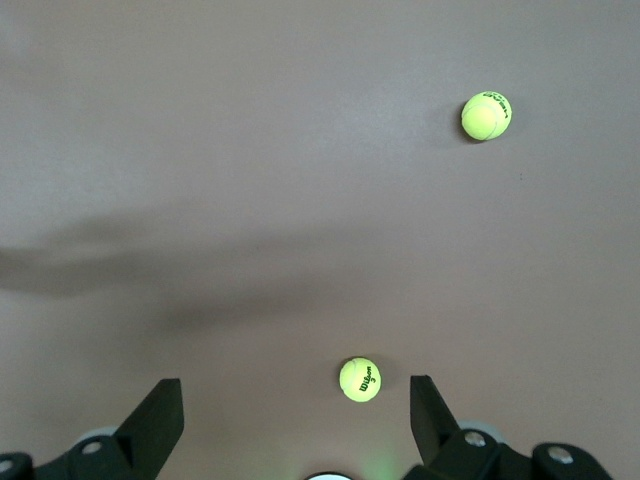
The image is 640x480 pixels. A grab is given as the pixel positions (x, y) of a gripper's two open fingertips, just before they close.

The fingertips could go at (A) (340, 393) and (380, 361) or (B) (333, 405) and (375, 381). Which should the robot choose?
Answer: A

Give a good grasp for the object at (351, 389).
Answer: [[333, 379], [385, 375]]

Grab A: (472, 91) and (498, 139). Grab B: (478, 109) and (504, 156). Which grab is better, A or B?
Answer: A

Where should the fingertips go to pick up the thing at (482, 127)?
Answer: [[475, 87], [491, 145]]

